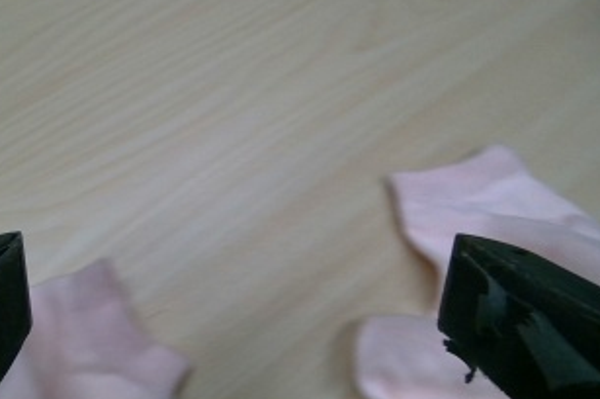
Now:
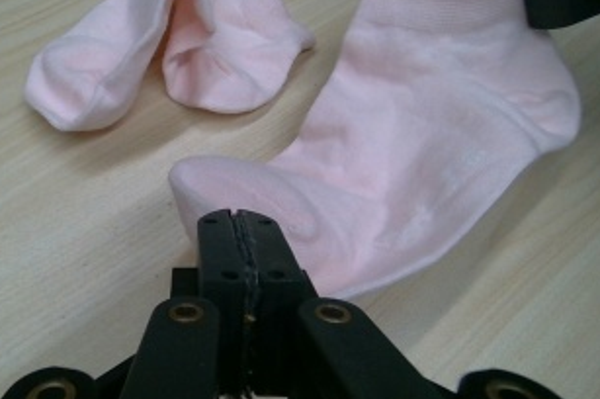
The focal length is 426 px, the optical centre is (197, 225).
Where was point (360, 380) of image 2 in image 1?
on the gripper
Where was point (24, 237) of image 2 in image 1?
[184, 310]
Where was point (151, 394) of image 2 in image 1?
on the gripper
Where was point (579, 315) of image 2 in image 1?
out of view
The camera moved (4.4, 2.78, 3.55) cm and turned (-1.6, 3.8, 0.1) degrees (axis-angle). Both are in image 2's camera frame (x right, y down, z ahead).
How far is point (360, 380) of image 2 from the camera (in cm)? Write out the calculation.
Match in image 1: it moves with the camera, so can't triangulate
Estimated depth ≈ 5.7 cm
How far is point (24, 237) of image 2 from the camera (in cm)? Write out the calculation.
Match in image 1: (184, 310)
Lens distortion: small
Corrected for the turn = (184, 310) rotated by (1.6, -3.8, -0.1) degrees = (156, 298)
Parallax in x = 156 − 24 = 132 px
Pixels from centre = 156 − 197 = -41 px
Depth = (focal length × move right − pixels from centre × move ahead) / parallax = (426 × 4.4 − (-41) × 3.55) / 132 = (1874.4 − (-145.55)) / 132 = 2019.95 / 132 = 15.3 cm
